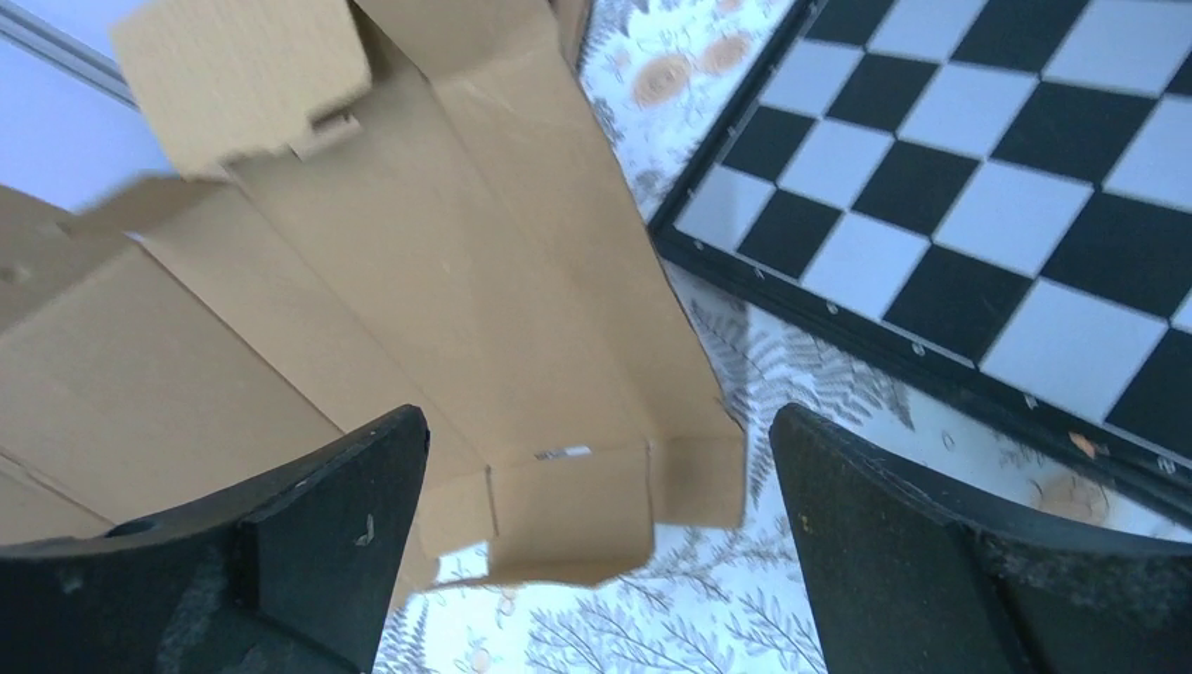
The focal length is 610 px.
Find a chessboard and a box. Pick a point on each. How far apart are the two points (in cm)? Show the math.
Chessboard: at (929, 197), depth ≈ 22.9 cm
Box: at (387, 256), depth ≈ 22.7 cm
Gap in the image plane ≈ 20.6 cm
Depth gap = 22.9 - 22.7 = 0.2 cm
Total distance = sqrt(gap in the image plane^2 + depth gap^2) = sqrt(20.6^2 + 0.2^2) = 20.6 cm
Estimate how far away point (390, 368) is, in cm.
26.6
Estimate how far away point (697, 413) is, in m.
0.262
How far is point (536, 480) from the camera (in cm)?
31.4
